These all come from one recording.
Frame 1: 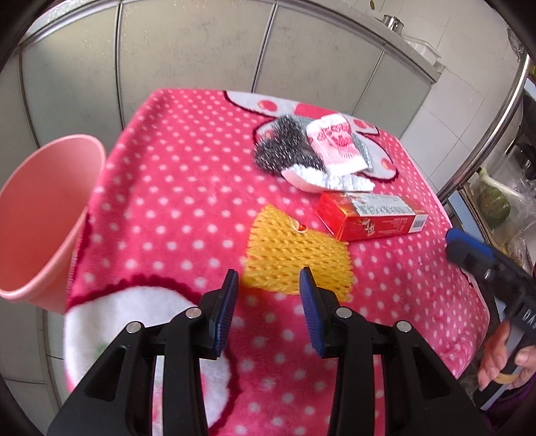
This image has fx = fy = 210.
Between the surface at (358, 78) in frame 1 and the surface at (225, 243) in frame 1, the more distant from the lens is the surface at (358, 78) in frame 1.
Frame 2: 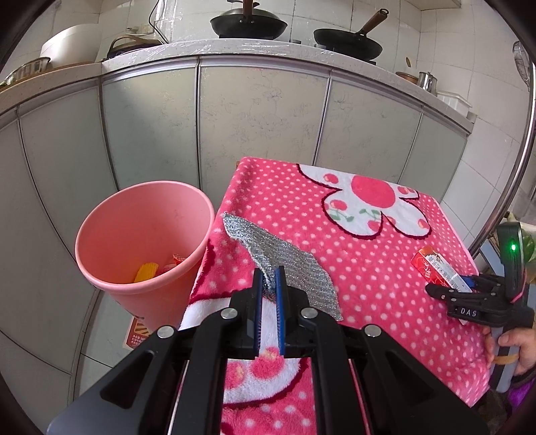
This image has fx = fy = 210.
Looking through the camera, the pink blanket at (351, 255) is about 24.8 cm away.
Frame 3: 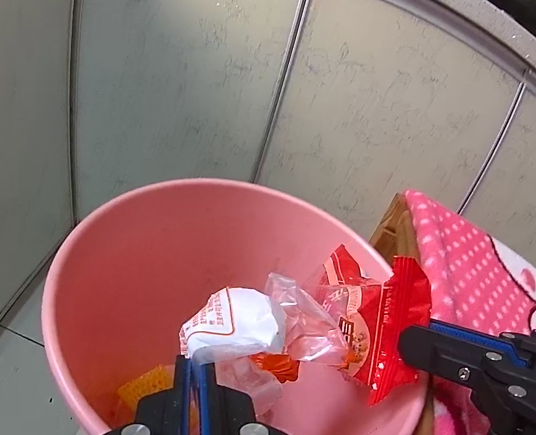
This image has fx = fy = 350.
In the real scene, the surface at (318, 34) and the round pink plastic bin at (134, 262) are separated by 44.2 cm, point to point.
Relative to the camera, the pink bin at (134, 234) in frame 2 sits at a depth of 33.6 cm.
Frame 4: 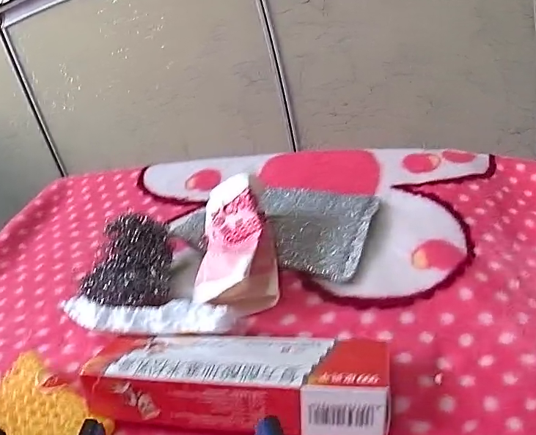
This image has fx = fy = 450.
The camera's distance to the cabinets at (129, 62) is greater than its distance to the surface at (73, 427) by 43.6 cm.
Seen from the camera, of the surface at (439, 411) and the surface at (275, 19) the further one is the surface at (275, 19).
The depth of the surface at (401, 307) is 22.6 cm.
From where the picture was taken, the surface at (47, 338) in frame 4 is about 25.3 cm away.
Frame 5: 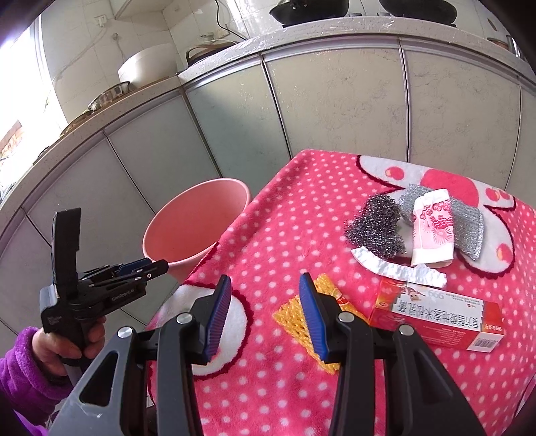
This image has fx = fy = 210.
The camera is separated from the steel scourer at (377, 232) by 18.2 cm.
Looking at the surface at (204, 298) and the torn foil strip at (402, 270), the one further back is the torn foil strip at (402, 270).
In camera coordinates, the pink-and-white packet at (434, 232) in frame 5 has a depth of 15.6 cm.
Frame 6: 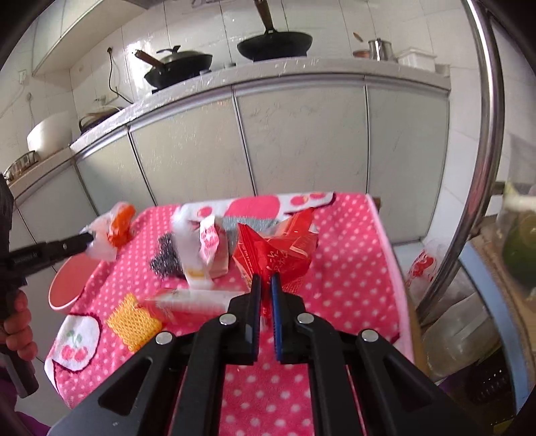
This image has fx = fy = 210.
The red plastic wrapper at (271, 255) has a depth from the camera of 12.9 cm.
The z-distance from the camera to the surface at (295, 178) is 64.1 cm.
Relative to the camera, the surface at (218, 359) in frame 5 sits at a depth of 16.0 cm.
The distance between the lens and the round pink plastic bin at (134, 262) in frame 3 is 23.7 cm.
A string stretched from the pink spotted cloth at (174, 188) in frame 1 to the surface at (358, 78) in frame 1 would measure 68.9 cm.
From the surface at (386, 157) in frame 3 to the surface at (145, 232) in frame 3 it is 46.8 cm.
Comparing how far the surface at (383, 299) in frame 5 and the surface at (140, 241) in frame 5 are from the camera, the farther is the surface at (140, 241) in frame 5.
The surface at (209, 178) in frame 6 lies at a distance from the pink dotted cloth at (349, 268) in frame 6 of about 54.9 cm.
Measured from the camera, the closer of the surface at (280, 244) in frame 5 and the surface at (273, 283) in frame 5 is the surface at (273, 283) in frame 5.
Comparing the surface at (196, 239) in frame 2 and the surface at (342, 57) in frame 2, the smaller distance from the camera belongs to the surface at (196, 239) in frame 2.
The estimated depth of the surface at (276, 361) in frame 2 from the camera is 14.0 cm.
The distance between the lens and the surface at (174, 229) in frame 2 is 37.6 cm.
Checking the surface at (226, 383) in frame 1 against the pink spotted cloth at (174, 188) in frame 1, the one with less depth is the surface at (226, 383) in frame 1.
